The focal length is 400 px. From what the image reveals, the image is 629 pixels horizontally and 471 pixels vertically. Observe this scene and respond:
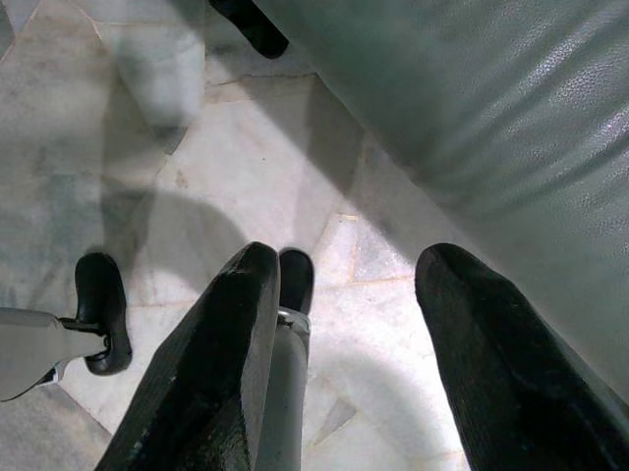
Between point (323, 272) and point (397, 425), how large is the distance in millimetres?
287

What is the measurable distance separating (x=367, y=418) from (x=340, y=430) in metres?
0.05

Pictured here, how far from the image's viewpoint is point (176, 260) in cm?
66.0

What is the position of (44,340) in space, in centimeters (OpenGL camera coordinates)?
(-30.9, -12.5, -45.9)

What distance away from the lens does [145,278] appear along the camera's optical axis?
658 mm

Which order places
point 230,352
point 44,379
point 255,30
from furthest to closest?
point 255,30 > point 44,379 > point 230,352

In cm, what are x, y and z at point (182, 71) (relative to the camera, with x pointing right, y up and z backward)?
(-21.4, 26.2, -64.9)

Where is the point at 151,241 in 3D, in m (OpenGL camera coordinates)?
(-0.266, -0.017, -0.657)

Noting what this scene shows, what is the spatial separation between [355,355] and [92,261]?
45.7 cm

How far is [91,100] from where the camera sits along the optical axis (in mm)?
649

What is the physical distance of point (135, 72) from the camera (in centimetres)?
64.8

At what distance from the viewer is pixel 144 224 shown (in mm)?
658

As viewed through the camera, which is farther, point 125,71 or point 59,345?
point 125,71

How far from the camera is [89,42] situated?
0.65 meters

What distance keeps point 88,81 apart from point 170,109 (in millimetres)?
139

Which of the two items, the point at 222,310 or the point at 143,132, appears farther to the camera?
the point at 143,132

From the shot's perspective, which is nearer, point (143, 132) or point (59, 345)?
point (59, 345)

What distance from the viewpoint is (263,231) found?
66.1cm

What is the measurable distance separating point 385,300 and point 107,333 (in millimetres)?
451

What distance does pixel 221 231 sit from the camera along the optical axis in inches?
26.02

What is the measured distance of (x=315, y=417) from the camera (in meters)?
0.67

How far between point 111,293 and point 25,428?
25.2 centimetres

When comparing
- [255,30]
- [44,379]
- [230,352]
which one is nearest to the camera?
[230,352]
